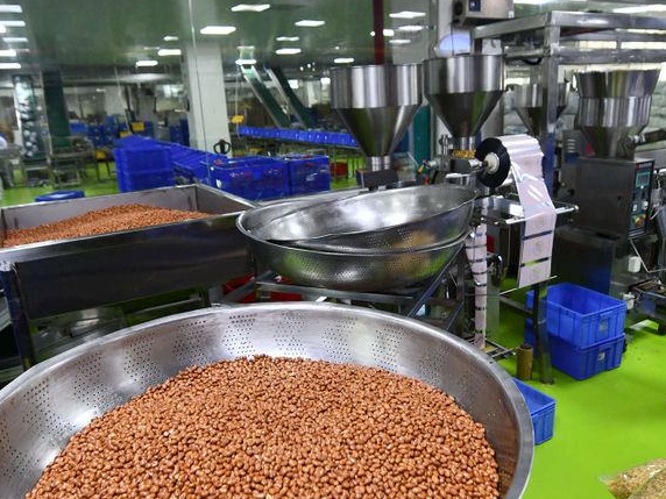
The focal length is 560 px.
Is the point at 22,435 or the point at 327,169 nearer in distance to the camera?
the point at 22,435

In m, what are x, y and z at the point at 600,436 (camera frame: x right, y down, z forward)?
(1.25, 0.87, 2.52)

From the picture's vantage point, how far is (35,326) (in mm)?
2723

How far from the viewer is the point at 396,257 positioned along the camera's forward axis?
1.62 meters

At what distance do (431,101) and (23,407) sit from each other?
7.56 ft

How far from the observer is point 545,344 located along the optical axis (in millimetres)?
3003

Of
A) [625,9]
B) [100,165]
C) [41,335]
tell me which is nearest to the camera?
[41,335]

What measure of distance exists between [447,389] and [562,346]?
2272mm

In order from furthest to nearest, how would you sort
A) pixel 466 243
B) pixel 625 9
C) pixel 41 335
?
pixel 625 9 → pixel 41 335 → pixel 466 243

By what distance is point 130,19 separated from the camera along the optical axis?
13.7 feet

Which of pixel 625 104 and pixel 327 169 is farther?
pixel 327 169

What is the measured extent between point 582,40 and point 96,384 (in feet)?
12.3

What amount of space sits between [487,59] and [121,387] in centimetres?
213

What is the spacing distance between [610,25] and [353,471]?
315 centimetres

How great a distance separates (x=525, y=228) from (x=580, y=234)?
105 centimetres

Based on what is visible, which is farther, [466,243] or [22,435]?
[466,243]

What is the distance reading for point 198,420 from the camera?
1054 millimetres

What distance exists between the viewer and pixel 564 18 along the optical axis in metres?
2.96

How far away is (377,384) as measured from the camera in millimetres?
1121

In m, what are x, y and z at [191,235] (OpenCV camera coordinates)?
(-0.67, -0.06, 2.68)

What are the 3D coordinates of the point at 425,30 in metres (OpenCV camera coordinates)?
(0.79, -1.82, 4.67)

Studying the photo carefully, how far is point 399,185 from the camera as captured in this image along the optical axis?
2926 millimetres

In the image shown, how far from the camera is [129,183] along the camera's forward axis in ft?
13.9
